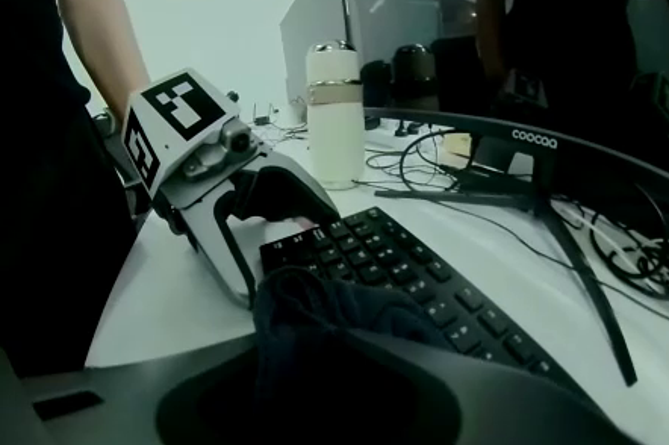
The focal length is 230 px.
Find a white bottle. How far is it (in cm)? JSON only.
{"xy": [336, 121], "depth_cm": 29.0}
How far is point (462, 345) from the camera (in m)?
0.111
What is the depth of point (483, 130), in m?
0.196
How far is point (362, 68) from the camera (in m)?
0.366
